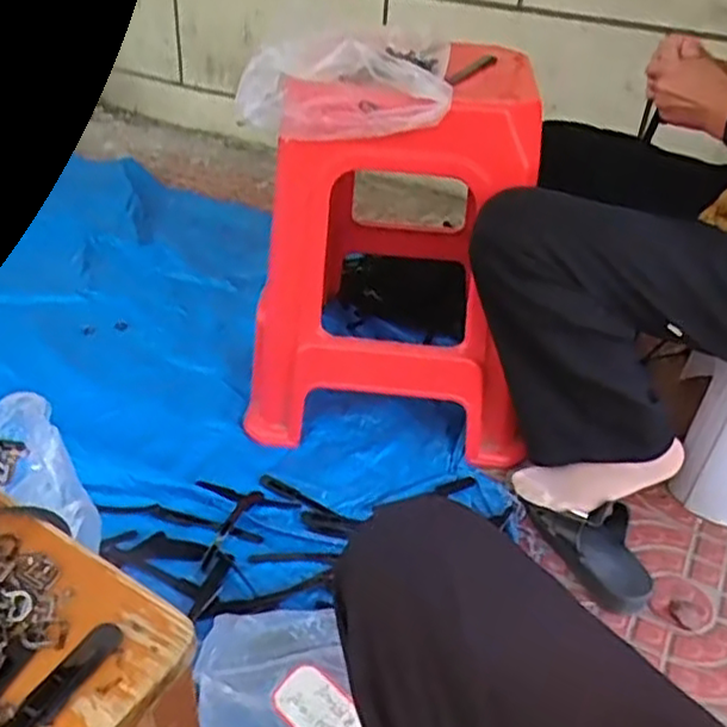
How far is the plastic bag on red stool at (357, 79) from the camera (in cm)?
84.8
